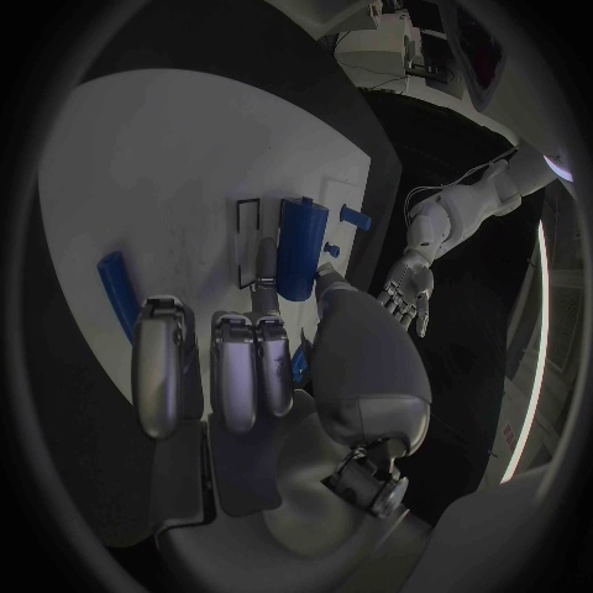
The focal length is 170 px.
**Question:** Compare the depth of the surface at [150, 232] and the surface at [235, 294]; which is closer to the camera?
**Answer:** The surface at [150, 232].

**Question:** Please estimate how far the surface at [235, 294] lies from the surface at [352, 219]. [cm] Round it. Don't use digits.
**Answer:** Seventeen centimetres.

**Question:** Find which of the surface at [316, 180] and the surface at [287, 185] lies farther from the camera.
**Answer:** The surface at [316, 180].

